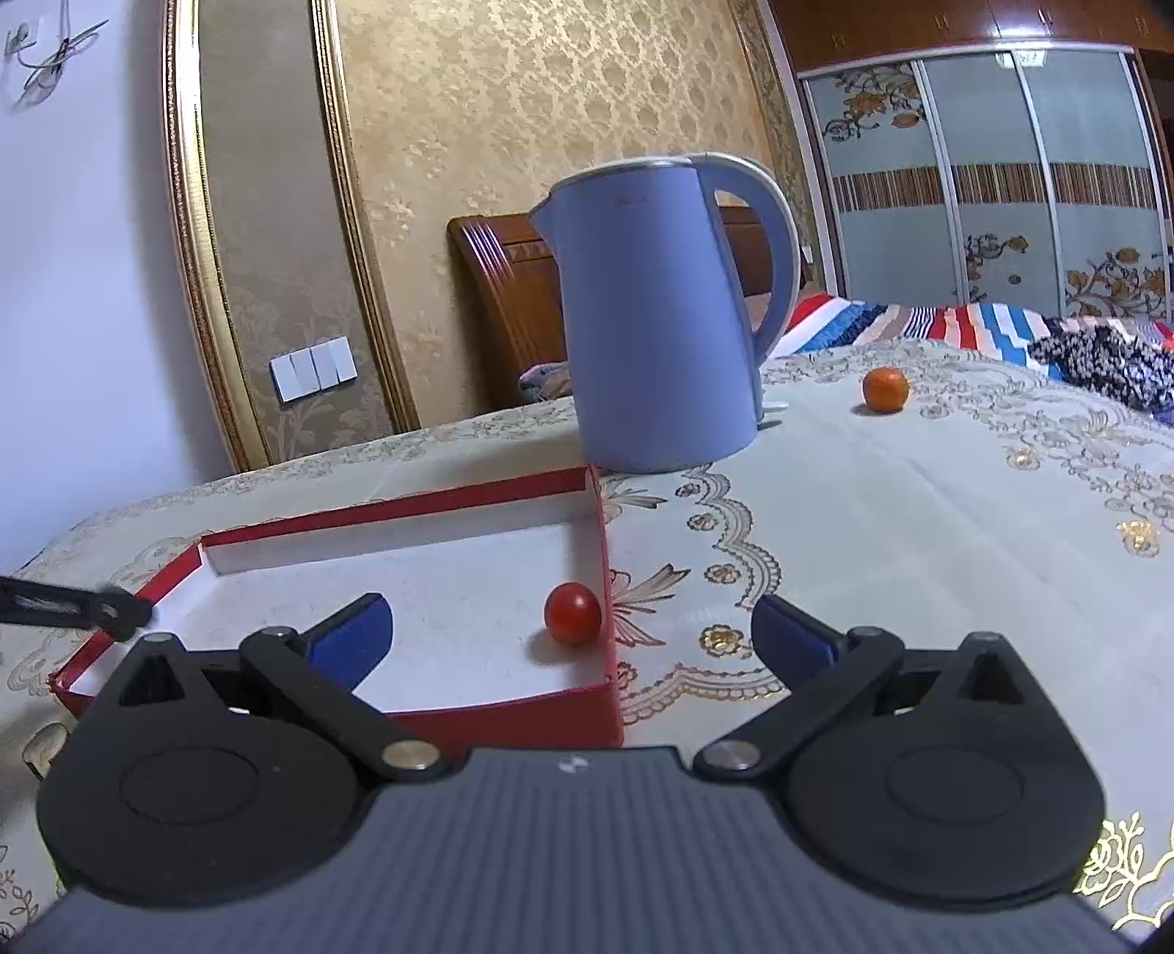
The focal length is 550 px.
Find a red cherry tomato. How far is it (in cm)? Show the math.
Location: (572, 614)
Endpoints: (573, 582), (573, 645)
Span in the image = 645 - 582 = 63 px
Real span: about 2.8 cm
Distance from the camera = focal length * real span / span in the image = 550 * 2.8 / 63 = 24.4 cm
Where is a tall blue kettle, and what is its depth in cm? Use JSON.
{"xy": [666, 356], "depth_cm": 38.7}
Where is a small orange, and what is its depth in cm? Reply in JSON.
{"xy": [886, 389], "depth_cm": 41.1}
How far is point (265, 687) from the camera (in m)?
0.071
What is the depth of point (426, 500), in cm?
35.0
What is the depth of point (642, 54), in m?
1.675
